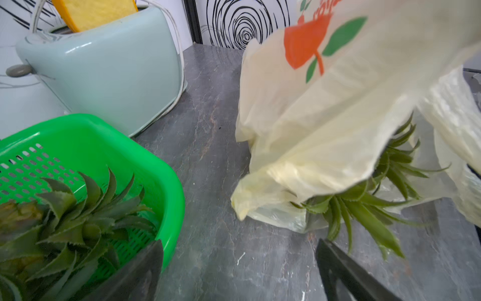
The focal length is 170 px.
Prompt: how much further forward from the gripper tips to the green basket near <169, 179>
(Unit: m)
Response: 0.071

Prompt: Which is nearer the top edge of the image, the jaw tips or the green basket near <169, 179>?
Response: the green basket near <169, 179>

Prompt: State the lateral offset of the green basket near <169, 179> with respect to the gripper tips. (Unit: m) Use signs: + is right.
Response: -0.067

